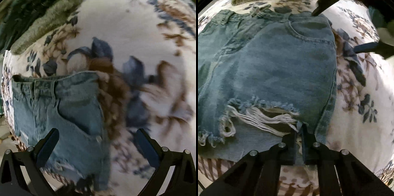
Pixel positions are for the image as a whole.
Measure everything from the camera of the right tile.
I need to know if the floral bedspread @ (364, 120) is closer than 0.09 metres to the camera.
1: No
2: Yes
1
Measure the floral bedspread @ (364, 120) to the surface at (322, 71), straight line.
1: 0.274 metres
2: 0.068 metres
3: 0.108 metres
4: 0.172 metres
4
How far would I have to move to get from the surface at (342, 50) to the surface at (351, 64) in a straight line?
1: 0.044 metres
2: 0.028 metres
1
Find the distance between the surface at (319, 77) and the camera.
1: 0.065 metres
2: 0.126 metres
2
